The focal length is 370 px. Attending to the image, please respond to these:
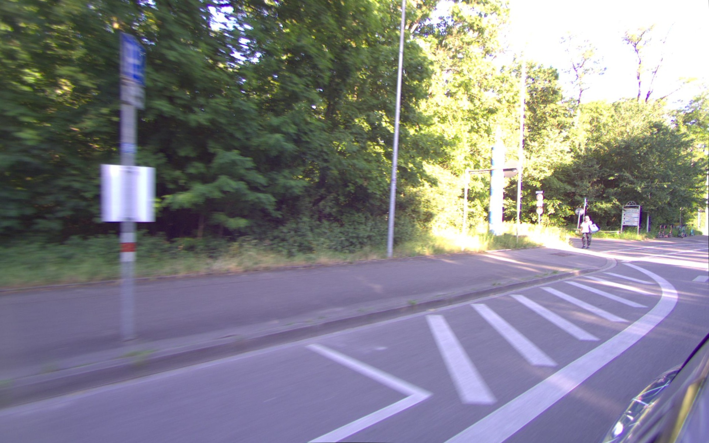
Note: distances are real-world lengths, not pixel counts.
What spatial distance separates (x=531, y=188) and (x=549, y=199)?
5.65ft

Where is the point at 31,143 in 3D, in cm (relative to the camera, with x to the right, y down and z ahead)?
(-576, -129, 663)

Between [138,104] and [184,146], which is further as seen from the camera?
[184,146]

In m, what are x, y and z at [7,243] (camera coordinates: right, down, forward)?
(-6.50, 0.48, 6.97)

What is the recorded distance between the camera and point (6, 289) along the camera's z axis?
5.56 m

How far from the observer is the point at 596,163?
32.2m

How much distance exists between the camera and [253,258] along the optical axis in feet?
26.7

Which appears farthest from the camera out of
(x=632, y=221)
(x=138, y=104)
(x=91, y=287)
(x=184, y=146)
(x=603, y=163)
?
(x=603, y=163)

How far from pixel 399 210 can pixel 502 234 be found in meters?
4.55

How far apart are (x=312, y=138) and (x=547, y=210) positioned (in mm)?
29876

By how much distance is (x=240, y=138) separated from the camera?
8.85 m

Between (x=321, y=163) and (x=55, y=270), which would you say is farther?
(x=321, y=163)

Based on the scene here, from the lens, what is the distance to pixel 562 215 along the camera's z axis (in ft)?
105

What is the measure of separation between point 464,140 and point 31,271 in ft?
57.2

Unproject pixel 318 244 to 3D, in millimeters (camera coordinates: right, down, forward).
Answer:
(-910, 763, 10540)

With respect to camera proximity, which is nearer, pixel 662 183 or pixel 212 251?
pixel 212 251

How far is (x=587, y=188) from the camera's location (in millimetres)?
30662

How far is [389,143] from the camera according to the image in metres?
13.5

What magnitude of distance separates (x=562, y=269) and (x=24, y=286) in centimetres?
1215

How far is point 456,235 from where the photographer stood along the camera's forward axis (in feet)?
52.3

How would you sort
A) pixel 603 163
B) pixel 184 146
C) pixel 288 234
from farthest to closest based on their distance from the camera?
1. pixel 603 163
2. pixel 288 234
3. pixel 184 146

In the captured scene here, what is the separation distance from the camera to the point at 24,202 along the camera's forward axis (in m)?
7.10

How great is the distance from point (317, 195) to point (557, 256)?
941cm
